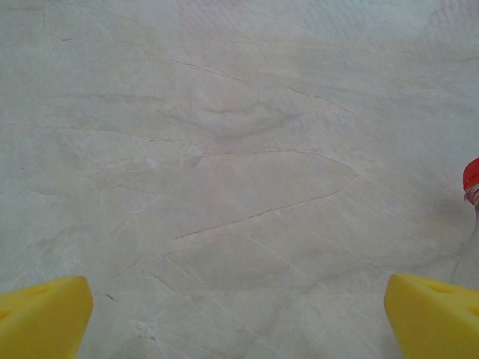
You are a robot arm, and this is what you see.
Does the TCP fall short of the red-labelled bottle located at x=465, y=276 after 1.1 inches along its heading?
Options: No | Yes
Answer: Yes
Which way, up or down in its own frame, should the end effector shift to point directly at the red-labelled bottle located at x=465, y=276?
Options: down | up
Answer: down
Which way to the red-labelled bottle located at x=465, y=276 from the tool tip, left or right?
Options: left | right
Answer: right
